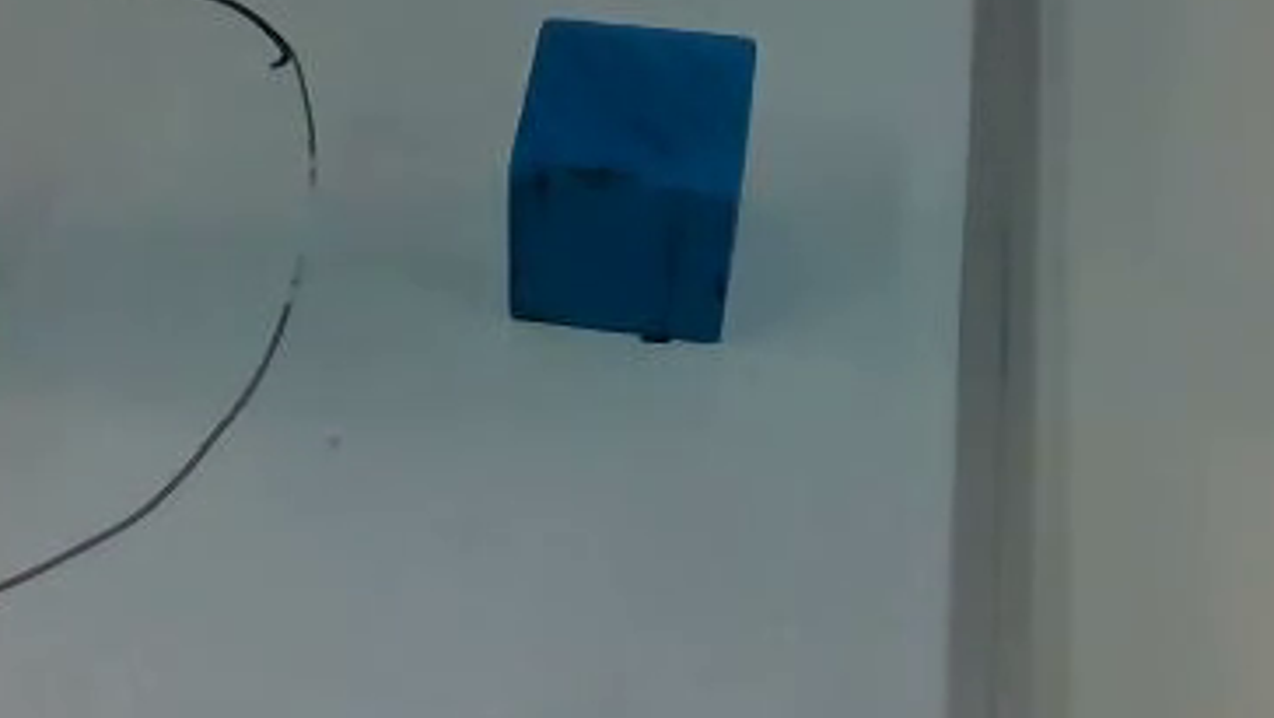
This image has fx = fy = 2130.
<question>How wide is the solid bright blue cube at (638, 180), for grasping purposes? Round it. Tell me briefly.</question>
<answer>Close to 5 centimetres.</answer>
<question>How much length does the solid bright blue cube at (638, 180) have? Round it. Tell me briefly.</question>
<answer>Looks like 7 centimetres.</answer>
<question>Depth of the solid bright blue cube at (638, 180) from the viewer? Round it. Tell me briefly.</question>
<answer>About 45 centimetres from the camera.</answer>
